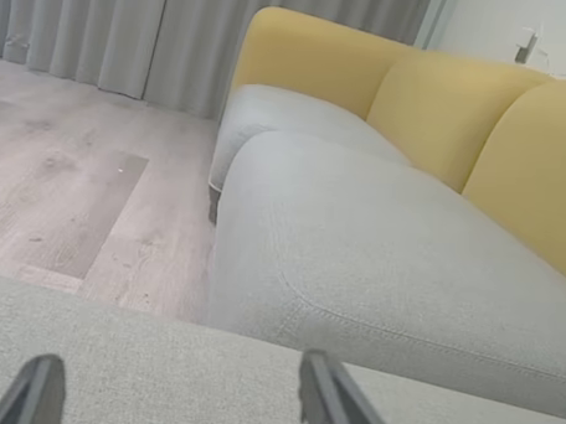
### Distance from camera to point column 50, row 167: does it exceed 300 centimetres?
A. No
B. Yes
A

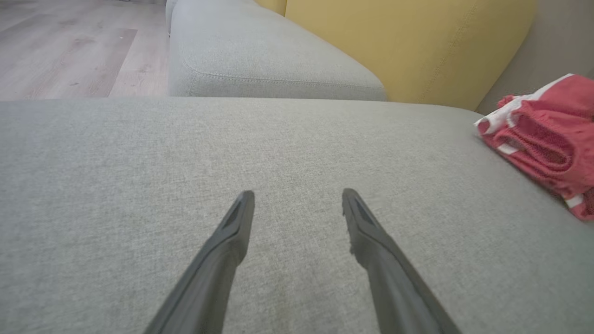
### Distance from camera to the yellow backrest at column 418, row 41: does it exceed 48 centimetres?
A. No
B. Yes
B

